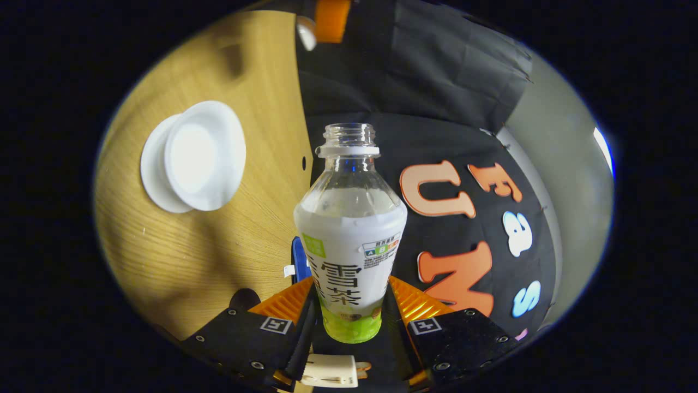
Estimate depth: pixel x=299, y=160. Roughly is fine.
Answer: 0.62 m.
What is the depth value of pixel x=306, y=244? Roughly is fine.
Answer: 0.08 m.
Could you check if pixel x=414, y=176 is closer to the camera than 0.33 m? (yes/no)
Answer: No.
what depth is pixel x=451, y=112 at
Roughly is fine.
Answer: 0.84 m.
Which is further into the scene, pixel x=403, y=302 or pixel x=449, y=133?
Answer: Pixel x=449, y=133.
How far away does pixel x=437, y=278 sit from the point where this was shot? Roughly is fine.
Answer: 0.49 m.
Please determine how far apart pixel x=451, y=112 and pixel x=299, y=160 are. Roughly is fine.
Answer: 0.97 m.
